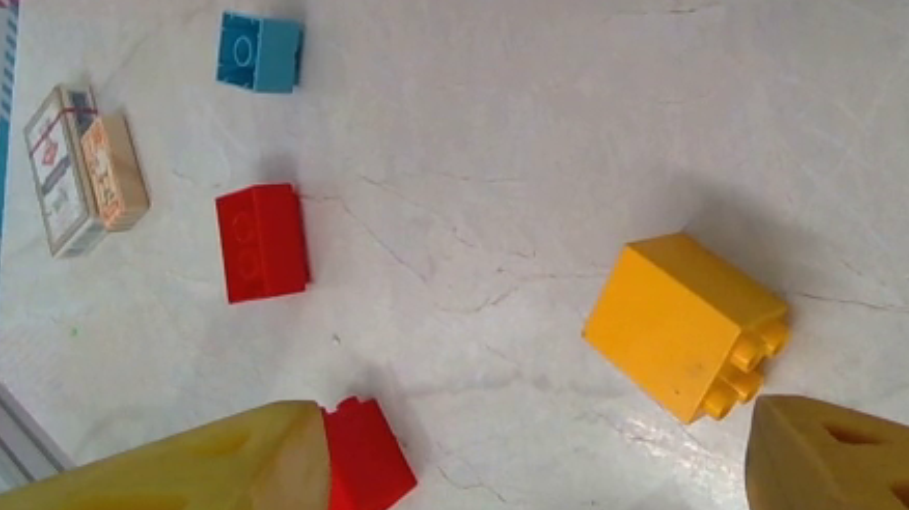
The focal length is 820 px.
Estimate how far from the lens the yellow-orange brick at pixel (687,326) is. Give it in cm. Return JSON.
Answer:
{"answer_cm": 20.8}
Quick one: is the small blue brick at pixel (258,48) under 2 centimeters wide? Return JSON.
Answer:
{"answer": false}
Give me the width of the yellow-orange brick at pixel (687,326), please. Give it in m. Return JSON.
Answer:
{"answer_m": 0.051}
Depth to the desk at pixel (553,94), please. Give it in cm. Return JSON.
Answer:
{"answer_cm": 27.4}
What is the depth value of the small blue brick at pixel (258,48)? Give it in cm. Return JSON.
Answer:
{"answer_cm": 34.1}
